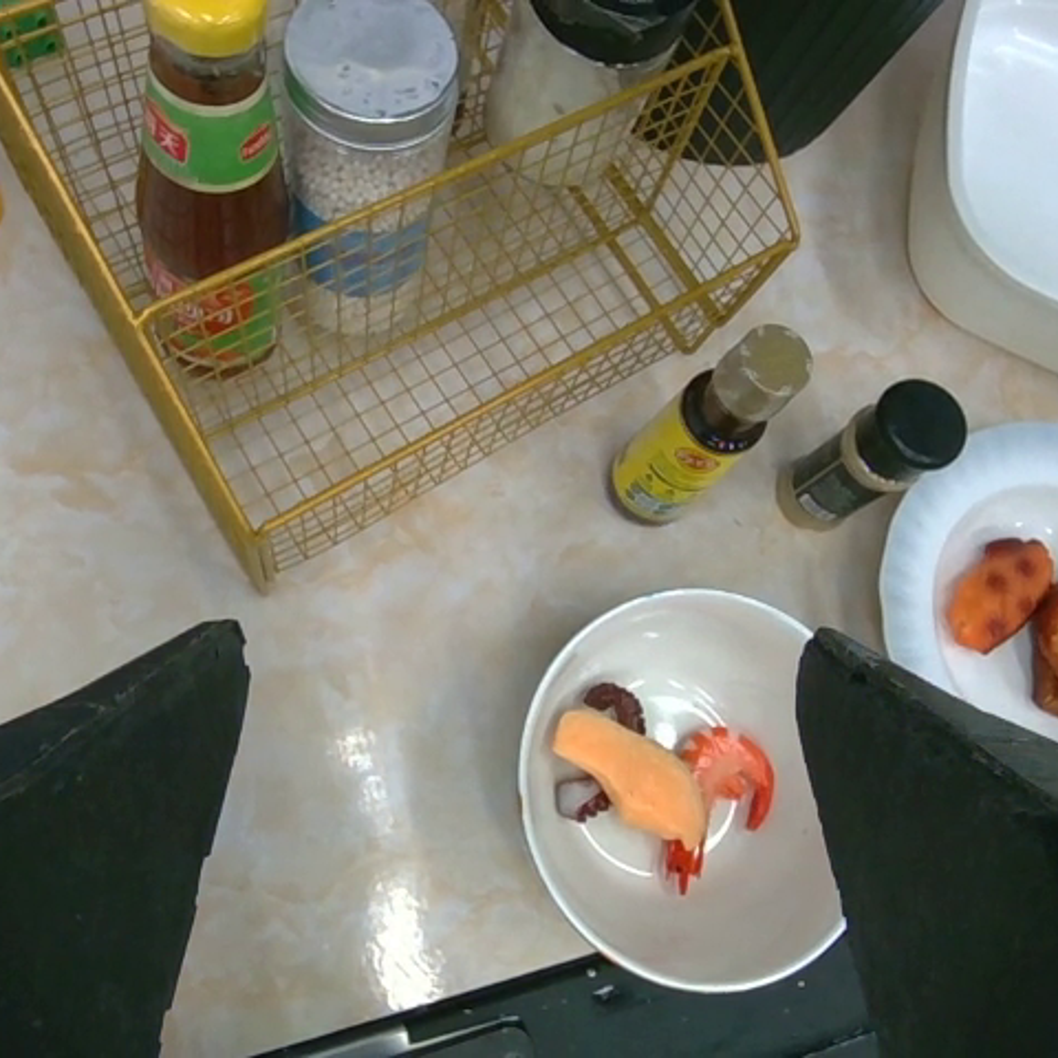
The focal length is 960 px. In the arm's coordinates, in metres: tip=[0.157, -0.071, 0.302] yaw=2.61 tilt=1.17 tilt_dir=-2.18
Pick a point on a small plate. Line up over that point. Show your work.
Small plate: pixel (1043, 483)
Going straight down, the gripper lands at: (398, 761)
Gap right in the image: about 0.324 m
Gap up in the image: about 0.141 m
Image right, in the arm's axes = (cos(yaw), sin(yaw)) = (cos(2.61), sin(2.61)) = (-0.862, 0.507)
Image up, in the arm's axes = (-sin(yaw), cos(yaw)) = (-0.507, -0.862)
Move = gap right * image right + gap up * image up = 0.324 * (-0.862, 0.507) + 0.141 * (-0.507, -0.862) = (-0.351, 0.043) m
Goal = tip + move = (0.157, -0.071) + (-0.351, 0.043) = (-0.194, -0.028) m
Distance to move = sqrt((-0.351)^2 + 0.043^2) = 0.354 m
Lined up already (within 0.02 m)? 0.354 >= 0.02, so no
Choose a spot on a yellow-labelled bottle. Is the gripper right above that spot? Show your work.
Yellow-labelled bottle: pixel (706, 428)
Going straight down, the gripper lands at: (398, 761)
Gap right in the image: about 0.109 m
Gap up in the image: about 0.122 m
Image right, in the arm's axes = (cos(yaw), sin(yaw)) = (cos(2.61), sin(2.61)) = (-0.862, 0.507)
Image up, in the arm's axes = (-sin(yaw), cos(yaw)) = (-0.507, -0.862)
Move = gap right * image right + gap up * image up = 0.109 * (-0.862, 0.507) + 0.122 * (-0.507, -0.862) = (-0.156, -0.050) m
Goal = tip + move = (0.157, -0.071) + (-0.156, -0.050) = (0.001, -0.121) m
Distance to move = sqrt((-0.156)^2 + (-0.050)^2) = 0.164 m
Lined up (within 0.02 m)? 0.164 >= 0.02, so no
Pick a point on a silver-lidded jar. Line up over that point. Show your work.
Silver-lidded jar: pixel (369, 49)
Going straight down, the gripper lands at: (398, 761)
Gap right in the image: about -0.029 m
Gap up in the image: about 0.207 m
Image right, in the arm's axes = (cos(yaw), sin(yaw)) = (cos(2.61), sin(2.61)) = (-0.862, 0.507)
Image up, in the arm's axes = (-sin(yaw), cos(yaw)) = (-0.507, -0.862)
Move = gap right * image right + gap up * image up = -0.029 * (-0.862, 0.507) + 0.207 * (-0.507, -0.862) = (-0.080, -0.193) m
Goal = tip + move = (0.157, -0.071) + (-0.080, -0.193) = (0.077, -0.264) m
Distance to move = sqrt((-0.080)^2 + (-0.193)^2) = 0.209 m
Lined up already (within 0.02 m)? 0.209 >= 0.02, so no
